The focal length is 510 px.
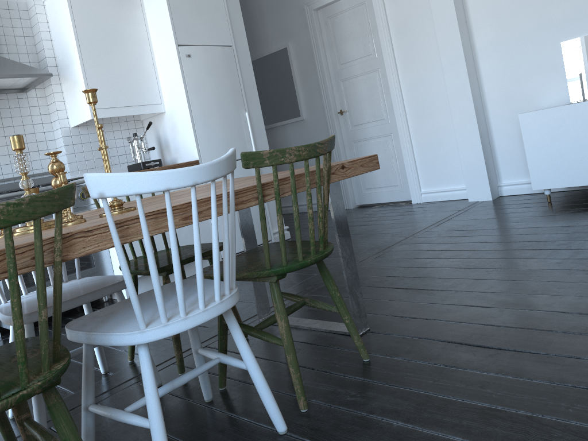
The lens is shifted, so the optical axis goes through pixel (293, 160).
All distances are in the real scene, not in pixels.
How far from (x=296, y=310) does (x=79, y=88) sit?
2.78m

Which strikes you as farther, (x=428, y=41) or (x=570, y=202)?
(x=428, y=41)

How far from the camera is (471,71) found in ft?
15.2

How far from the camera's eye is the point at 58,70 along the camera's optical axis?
4.04 m

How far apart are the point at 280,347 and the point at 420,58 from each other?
3.70 m

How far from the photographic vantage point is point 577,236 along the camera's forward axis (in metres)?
2.87

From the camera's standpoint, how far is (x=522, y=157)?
455cm

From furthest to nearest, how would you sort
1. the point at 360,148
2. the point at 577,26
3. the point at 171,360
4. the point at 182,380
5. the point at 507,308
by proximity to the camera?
the point at 360,148 → the point at 577,26 → the point at 171,360 → the point at 507,308 → the point at 182,380

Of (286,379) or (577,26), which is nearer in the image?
(286,379)

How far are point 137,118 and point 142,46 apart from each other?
0.66 m

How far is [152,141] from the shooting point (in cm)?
446

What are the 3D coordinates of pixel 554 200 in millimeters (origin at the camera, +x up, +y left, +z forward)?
(-321, -2071, 4013)

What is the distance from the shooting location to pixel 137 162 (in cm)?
412

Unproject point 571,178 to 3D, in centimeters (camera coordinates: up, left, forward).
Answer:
(-14, -207, 379)

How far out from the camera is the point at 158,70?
4239mm

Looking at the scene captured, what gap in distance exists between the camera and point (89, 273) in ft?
11.4

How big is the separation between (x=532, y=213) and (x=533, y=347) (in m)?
2.27

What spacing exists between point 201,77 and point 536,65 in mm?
2855

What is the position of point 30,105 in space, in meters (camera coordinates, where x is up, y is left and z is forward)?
(0.43, 2.07, 3.98)

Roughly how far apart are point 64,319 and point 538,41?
14.0 ft

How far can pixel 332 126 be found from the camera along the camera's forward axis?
5.92 metres

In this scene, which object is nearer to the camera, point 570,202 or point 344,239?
point 344,239

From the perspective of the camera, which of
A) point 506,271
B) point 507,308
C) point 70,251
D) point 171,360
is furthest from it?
point 506,271
